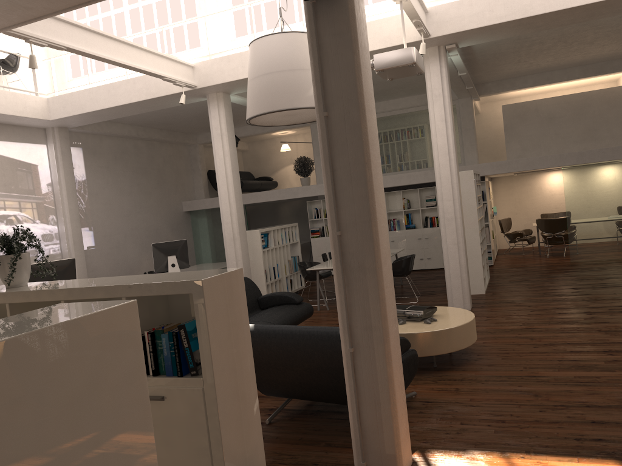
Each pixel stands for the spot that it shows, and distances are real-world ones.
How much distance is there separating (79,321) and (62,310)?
313 mm

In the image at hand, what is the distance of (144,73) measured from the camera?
31.7 feet

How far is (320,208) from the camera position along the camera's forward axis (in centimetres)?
1776

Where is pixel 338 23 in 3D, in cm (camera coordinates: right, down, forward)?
(21, -163, 418)

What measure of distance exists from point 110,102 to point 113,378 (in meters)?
10.5

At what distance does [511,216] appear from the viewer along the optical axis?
19.5 meters

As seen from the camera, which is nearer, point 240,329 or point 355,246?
point 240,329

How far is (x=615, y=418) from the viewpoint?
5060 mm

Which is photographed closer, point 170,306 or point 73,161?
point 170,306

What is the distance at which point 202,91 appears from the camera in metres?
11.5

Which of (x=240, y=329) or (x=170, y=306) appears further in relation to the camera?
(x=170, y=306)

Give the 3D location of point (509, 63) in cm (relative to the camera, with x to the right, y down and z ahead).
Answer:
(498, -426, 1352)

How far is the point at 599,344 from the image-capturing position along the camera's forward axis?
7343 mm

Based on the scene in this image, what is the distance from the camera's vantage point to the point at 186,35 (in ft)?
40.7

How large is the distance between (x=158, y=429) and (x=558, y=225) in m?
14.8

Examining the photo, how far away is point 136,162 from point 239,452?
14.4 metres

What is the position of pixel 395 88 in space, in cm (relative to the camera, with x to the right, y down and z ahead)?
(238, -405, 1511)

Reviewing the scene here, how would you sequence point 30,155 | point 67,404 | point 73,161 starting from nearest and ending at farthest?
point 67,404, point 30,155, point 73,161

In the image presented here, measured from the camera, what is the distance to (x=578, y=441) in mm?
4706

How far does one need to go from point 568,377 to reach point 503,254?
487 inches

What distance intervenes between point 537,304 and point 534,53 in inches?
249

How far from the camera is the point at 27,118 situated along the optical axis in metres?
12.1

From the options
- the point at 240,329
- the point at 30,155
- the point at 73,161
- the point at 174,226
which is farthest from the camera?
the point at 174,226
